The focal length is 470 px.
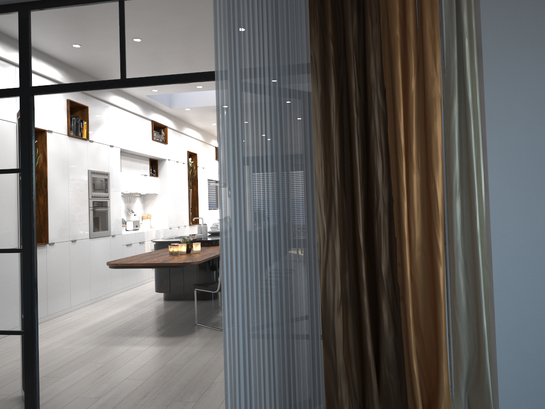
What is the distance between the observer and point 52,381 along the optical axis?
3.75m

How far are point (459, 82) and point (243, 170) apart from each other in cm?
117

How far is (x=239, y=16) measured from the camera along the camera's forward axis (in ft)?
8.42

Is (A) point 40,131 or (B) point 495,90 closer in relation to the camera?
(B) point 495,90

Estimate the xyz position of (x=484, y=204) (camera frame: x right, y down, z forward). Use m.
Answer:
(1.02, 0.06, 2.28)

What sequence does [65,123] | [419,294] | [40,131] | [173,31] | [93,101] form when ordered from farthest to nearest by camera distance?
1. [93,101]
2. [65,123]
3. [40,131]
4. [173,31]
5. [419,294]

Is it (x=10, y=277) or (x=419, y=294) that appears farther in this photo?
(x=10, y=277)

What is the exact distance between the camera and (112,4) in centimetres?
296

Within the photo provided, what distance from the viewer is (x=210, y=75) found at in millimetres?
2828

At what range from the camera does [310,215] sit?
2466mm

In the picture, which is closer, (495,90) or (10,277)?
(495,90)

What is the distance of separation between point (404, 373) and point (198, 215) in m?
9.67

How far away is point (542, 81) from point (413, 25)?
0.68 metres

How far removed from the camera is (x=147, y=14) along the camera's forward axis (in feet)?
9.57

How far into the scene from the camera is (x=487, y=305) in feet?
7.41

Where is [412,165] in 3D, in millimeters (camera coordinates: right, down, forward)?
(686, -131, 2315)

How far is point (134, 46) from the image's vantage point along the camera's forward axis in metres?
2.93

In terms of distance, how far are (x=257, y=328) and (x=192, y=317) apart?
3.54 m

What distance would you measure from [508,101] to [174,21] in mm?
1943

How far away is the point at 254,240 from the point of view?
8.24ft

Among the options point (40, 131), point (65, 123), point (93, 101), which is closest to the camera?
point (40, 131)

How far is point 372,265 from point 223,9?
1.58 m

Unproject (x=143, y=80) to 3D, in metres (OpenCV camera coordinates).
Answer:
(-0.79, -0.69, 2.90)
